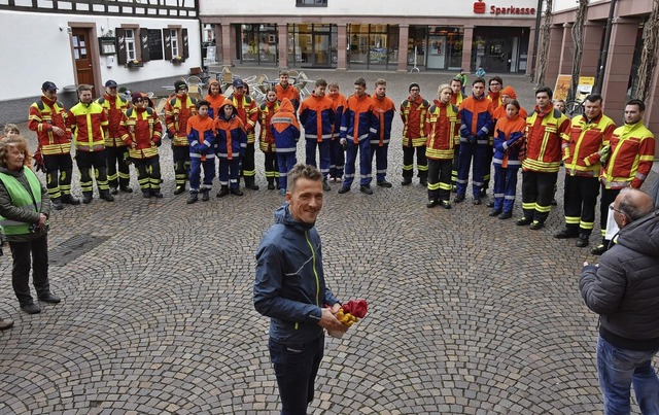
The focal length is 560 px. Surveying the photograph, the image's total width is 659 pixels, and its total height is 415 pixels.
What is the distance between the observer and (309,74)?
35969 mm

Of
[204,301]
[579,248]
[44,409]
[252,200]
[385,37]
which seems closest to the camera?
[44,409]

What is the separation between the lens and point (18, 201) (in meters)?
5.73

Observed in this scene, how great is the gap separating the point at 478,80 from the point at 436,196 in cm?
215

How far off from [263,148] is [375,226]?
319 cm

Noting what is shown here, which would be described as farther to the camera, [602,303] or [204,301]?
[204,301]

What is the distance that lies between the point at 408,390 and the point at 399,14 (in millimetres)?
34953

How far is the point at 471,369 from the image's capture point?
4.95 m

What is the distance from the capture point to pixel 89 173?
10.1 metres

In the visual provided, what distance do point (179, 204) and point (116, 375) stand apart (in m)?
5.45

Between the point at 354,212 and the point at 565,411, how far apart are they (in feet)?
18.1

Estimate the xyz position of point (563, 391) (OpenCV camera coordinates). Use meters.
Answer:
(1.94, 1.53, 4.63)

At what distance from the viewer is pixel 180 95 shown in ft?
34.7

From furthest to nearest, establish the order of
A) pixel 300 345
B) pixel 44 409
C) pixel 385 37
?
1. pixel 385 37
2. pixel 44 409
3. pixel 300 345

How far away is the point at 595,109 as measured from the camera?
7684mm

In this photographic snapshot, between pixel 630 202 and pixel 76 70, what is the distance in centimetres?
2113

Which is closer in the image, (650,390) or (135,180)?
(650,390)

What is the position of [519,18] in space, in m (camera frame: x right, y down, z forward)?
(11.96, -11.93, 35.25)

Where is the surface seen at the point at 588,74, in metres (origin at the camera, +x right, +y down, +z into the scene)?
(9.81, -5.03, 21.20)

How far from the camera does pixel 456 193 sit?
10266 millimetres

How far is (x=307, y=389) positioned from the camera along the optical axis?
3564 millimetres

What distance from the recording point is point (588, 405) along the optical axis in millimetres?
4469

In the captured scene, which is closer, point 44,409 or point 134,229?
point 44,409
